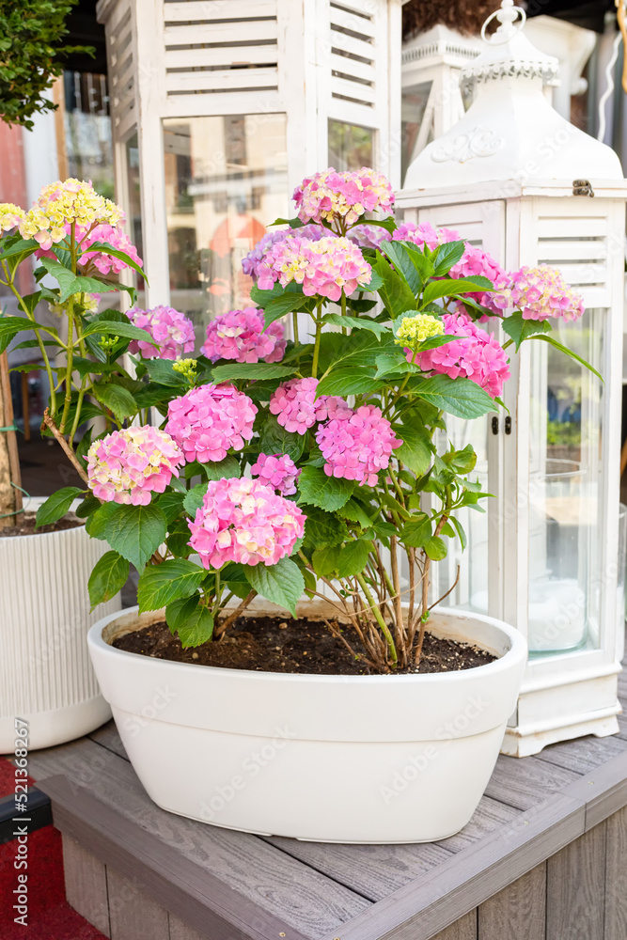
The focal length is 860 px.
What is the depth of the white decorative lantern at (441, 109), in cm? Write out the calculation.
Opposite edges: (443, 25), (402, 180)
Real size ≈ 41.7 cm
Size in the image = √((443 − 402)² + (180 − 25)²) = 160 px
Distance from the camera = focal length × real size / size in the image = 860 × 41.7 / 160 = 224.1 cm
